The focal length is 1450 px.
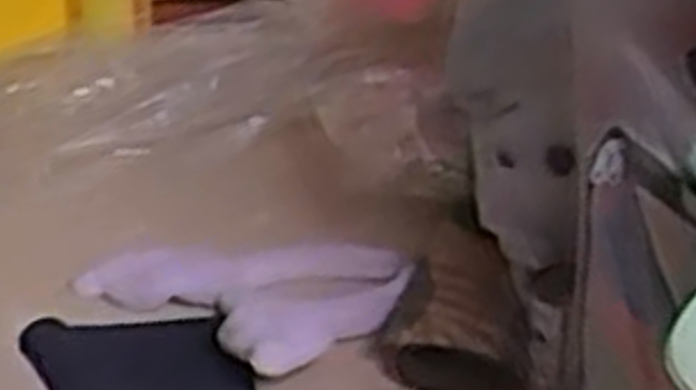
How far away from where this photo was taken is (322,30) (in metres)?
1.52

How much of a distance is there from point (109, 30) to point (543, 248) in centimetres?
71.2

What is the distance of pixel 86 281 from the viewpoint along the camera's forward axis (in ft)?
3.68

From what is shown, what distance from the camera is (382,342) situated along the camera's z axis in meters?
1.04

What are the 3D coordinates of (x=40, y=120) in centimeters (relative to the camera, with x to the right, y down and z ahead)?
(-27.1, -6.6, 127.0)

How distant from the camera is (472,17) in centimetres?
119.4

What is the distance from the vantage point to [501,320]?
3.368 ft

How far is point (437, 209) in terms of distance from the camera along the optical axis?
114.1 cm

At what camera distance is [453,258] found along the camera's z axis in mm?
1102

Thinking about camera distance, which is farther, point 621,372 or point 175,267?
point 175,267

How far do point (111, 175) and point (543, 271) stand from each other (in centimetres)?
53.1

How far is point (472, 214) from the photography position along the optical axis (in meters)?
1.10

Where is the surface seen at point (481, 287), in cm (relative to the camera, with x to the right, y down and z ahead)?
(9.7, 6.8, 106.5)

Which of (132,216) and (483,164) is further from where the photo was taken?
(132,216)

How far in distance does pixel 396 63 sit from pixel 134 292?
41.1 cm

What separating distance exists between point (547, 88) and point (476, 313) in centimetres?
16.8

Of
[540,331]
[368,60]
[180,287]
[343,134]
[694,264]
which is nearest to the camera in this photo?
[694,264]

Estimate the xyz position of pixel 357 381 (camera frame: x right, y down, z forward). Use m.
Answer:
(0.007, 0.131, 1.012)

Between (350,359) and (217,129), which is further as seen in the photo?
(217,129)

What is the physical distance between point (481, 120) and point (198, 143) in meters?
0.37

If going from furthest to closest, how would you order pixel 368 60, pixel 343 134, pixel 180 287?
pixel 368 60 > pixel 343 134 > pixel 180 287

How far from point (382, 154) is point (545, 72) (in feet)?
0.67

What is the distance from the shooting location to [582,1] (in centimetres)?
104.6
